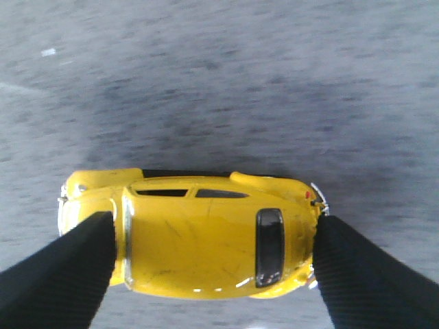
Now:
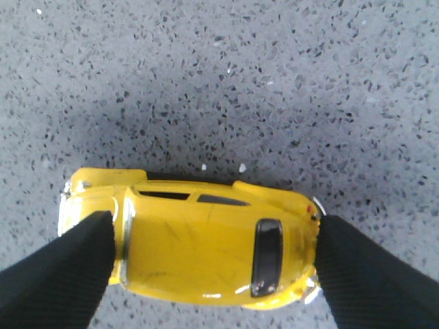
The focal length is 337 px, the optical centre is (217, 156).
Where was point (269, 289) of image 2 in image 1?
moved
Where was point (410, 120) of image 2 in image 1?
out of view
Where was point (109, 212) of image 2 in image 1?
moved
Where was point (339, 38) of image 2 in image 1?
out of view
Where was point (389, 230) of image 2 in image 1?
out of view
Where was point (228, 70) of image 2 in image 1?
out of view
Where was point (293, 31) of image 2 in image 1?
out of view
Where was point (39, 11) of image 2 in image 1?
out of view
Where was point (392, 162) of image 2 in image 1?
out of view
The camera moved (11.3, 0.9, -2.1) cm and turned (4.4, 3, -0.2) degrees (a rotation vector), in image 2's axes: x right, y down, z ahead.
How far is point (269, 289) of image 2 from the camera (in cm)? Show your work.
Match in image 1: it moved, so can't triangulate
Estimated depth ~ 10.3 cm
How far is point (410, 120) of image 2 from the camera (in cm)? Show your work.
Match in image 1: out of view, so can't triangulate
Estimated depth ~ 14.0 cm
